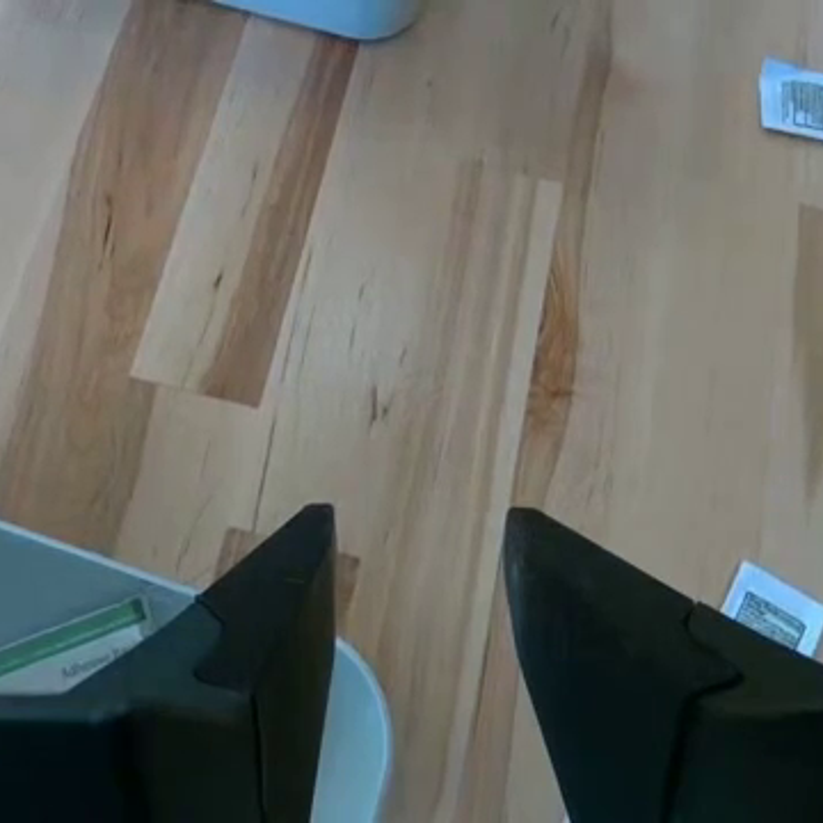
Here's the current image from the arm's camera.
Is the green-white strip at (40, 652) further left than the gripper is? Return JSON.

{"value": true}

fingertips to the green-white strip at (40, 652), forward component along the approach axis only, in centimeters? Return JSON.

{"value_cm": 8.5}

